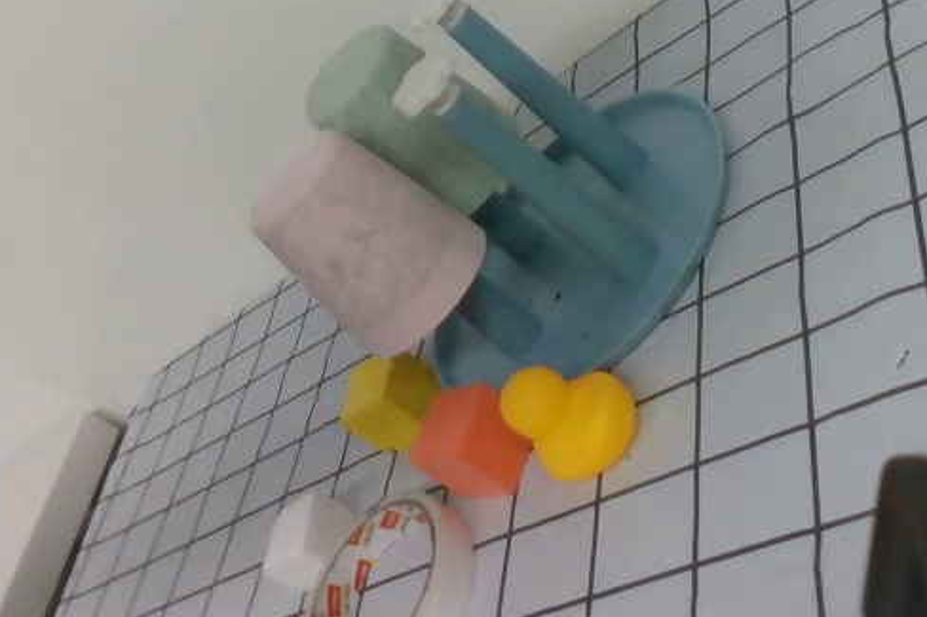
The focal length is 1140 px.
From this photo, how wide is the yellow duck seen at column 580, row 424? [mm] Tell me briefly.
Around 43 millimetres, I'd say.
What's the minimum gripper opening that fits around the orange block seen at column 470, row 452? [mm] Tell me briefly.
Somewhere near 40 millimetres.
Depth estimate for the yellow duck seen at column 580, row 424, please. [mm] Tell me briefly.
Maybe 380 millimetres.
How far apart, point to point, are the yellow block seen at column 390, row 392 and the orange block seen at column 470, row 452? [mm] Answer in a sentence.
That's roughly 63 millimetres.
